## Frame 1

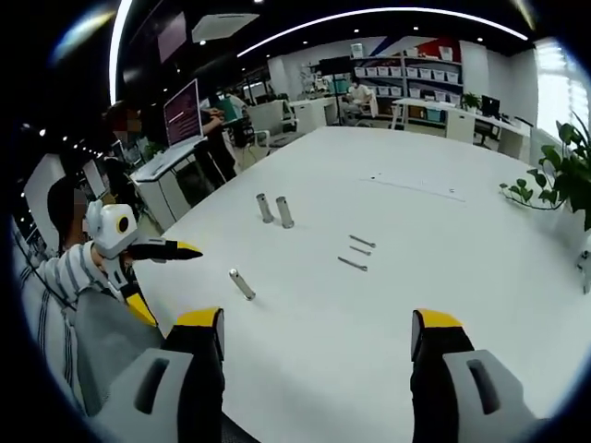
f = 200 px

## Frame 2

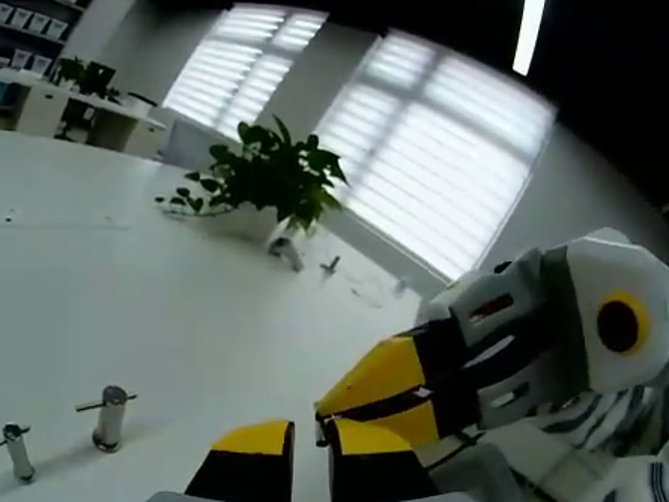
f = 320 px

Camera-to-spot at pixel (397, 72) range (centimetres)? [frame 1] 334.6
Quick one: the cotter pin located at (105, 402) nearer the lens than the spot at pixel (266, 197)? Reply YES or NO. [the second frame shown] YES
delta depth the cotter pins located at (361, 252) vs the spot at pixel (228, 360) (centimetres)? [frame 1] 11.2
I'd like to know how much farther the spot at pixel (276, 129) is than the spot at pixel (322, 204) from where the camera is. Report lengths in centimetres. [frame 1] 229.4
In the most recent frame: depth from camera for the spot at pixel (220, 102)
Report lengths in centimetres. 320.6
